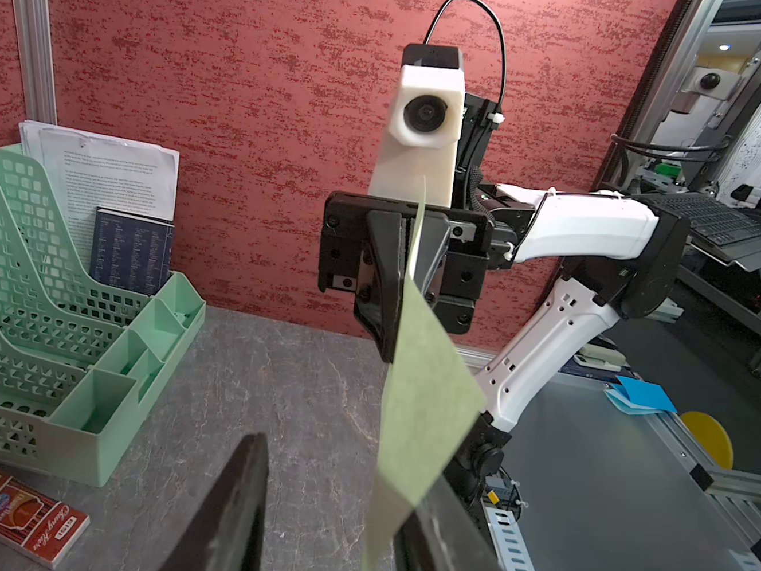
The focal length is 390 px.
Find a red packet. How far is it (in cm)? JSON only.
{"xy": [36, 523], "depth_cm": 41.6}
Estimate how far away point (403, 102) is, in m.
0.19
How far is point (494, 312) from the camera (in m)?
0.83
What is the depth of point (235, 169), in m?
0.73
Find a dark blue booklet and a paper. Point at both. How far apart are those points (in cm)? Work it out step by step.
Dark blue booklet: at (132, 241), depth: about 67.6 cm
Paper: at (112, 172), depth: about 66.3 cm
Offset across the image: about 11.5 cm
Depth offset = 67.6 - 66.3 = 1.3 cm
Straight-line distance = sqrt(offset across the image^2 + depth offset^2) = sqrt(11.5^2 + 1.3^2) = 11.6 cm
